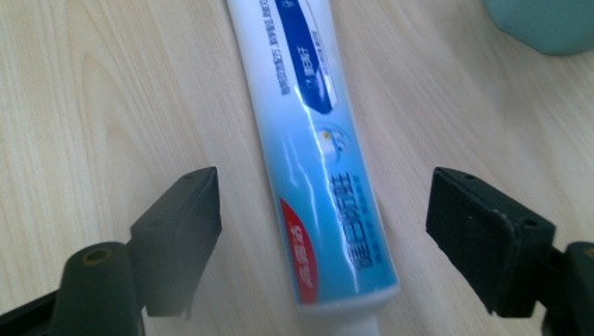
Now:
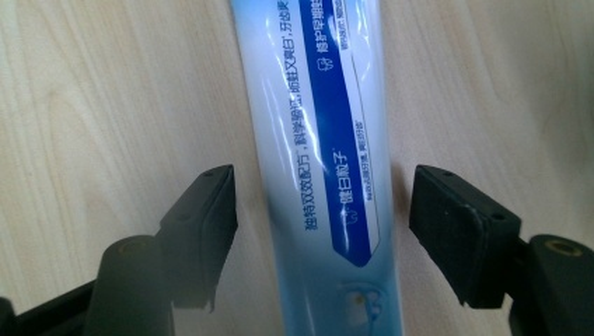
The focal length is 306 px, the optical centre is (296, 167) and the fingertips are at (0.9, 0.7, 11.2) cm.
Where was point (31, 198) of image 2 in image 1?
[62, 134]
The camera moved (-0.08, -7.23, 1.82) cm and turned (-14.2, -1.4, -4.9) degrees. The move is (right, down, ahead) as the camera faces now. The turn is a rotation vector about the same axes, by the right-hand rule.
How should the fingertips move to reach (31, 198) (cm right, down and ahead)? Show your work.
In image 1: (62, 134)
Lens distortion: small
Without the rotation = (62, 134) rotated by (14.2, 1.4, 4.9) degrees = (65, 34)
Shift in y = 34 - 198 = -164 px
Pixels from centre = 34 - 167 = -133 px
Depth = (focal length * move down - pixels from centre * move ahead) / shift = (306 * (-7.23) - (-133) * 1.82) / (-164) = (-2212.38 - (-242.06)) / (-164) = -1970.32 / (-164) = 12.0 cm
Right of the camera = (x - centre x) * depth / focal length = (31 - 296) * 12.0 / 306 = -10.4 cm
Down from the camera = (y - centre y) * depth / focal length = (198 - 167) * 12.0 / 306 = 1.2 cm
Offset = (right, down, depth) - fingertips = (-10.4, 1.2, 12.0) - (0.9, 0.7, 11.2) = (-11.3, 0.5, 0.8) cm
Is that point where the fingertips would close? no
